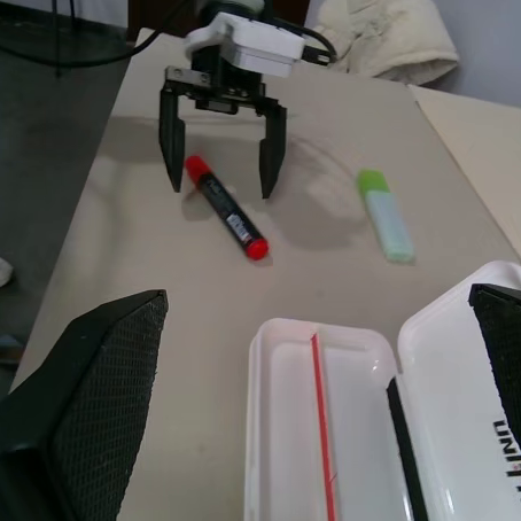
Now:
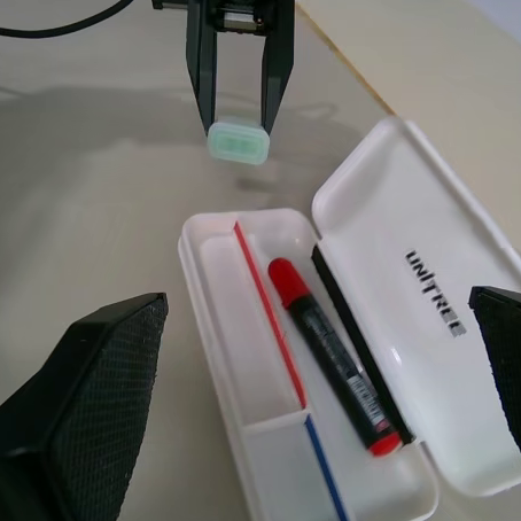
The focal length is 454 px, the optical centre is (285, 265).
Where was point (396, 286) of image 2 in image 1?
[476, 456]
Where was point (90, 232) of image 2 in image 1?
[170, 312]
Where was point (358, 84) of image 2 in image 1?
[478, 207]
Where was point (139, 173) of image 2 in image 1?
[233, 262]
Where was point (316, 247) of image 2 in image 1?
[393, 380]
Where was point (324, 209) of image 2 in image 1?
[410, 341]
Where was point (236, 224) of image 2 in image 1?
[315, 335]
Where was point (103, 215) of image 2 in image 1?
[188, 297]
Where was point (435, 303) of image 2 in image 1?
[520, 495]
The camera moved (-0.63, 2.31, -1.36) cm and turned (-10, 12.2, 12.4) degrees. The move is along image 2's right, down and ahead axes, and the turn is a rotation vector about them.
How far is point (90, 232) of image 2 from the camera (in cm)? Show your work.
In image 1: (170, 312)
Lens distortion: small
With the camera's turn undone = (170, 312) rotated by (10, -12.2, -12.4) degrees = (67, 270)
Disparity in y = 270 - 232 = 38 px
Pixels from centre = 270 - 265 = 5 px
Depth = (focal length * move down - pixels from centre * move ahead) / disparity = (454 * 2.31 - 5 * (-1.36)) / 38 = (1048.74 - (-6.8)) / 38 = 1055.54 / 38 = 27.8 cm
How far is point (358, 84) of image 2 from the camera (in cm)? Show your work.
In image 1: (478, 207)
Lens distortion: small
With the camera's turn undone = (478, 207) rotated by (10, -12.2, -12.4) degrees = (354, 101)
Disparity in y = 101 - 84 = 17 px
Pixels from centre = 101 - 265 = -164 px
Depth = (focal length * move down - pixels from centre * move ahead) / disparity = (454 * 2.31 - (-164) * (-1.36)) / 17 = (1048.74 - 223.04) / 17 = 825.7 / 17 = 48.6 cm
